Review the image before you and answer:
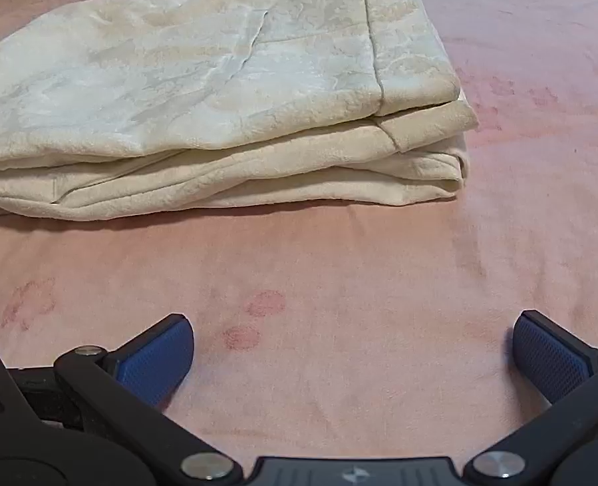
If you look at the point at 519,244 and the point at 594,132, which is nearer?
the point at 519,244

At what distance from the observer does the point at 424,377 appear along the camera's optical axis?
0.427 feet

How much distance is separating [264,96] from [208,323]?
0.314 ft

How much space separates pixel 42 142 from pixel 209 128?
0.223ft

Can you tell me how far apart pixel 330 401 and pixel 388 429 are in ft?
0.06

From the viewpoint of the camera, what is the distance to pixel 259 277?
0.542 feet

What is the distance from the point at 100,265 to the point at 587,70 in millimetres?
304

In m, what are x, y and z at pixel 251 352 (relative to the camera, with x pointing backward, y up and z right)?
(-0.143, -0.032, -0.014)

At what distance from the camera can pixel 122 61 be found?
0.26m

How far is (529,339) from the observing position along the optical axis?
12.0 centimetres

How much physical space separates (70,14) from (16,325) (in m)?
0.25

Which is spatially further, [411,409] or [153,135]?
[153,135]

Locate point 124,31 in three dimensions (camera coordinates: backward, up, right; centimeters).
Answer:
(-29.5, 13.6, -12.0)

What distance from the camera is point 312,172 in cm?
18.9

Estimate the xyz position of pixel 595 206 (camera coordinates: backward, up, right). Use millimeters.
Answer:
(-173, 13, 118)

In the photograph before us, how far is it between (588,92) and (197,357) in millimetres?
254

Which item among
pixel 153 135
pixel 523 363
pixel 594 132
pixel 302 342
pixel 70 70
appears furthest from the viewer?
pixel 70 70

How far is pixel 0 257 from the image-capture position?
0.18 m

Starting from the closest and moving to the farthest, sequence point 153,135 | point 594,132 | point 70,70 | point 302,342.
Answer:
point 302,342, point 153,135, point 594,132, point 70,70

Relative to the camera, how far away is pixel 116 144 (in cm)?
17.8

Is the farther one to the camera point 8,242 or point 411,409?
point 8,242

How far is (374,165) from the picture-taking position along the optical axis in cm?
18.6

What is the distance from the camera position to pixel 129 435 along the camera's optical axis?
2.67 inches
